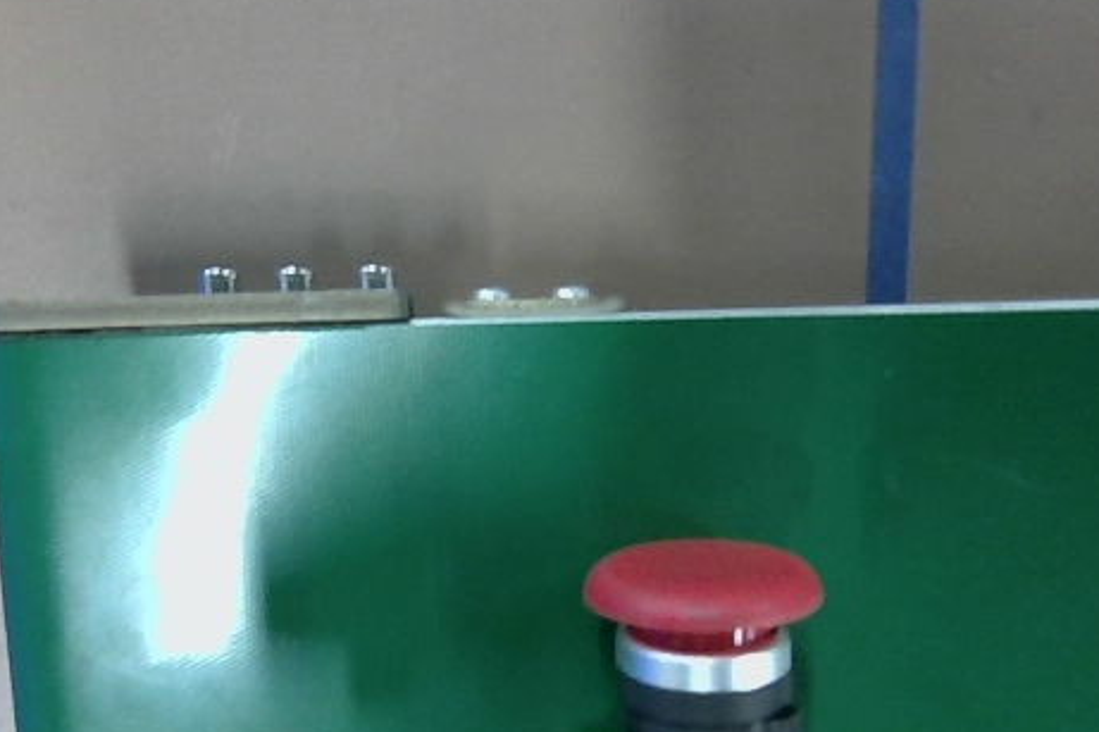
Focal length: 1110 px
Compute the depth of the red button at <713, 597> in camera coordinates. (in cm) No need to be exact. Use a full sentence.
From where the picture was taken, the red button at <713, 597> is about 19 cm away.
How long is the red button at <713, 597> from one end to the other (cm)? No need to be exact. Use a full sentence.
The object referred to as the red button at <713, 597> is roughly 4 cm long.
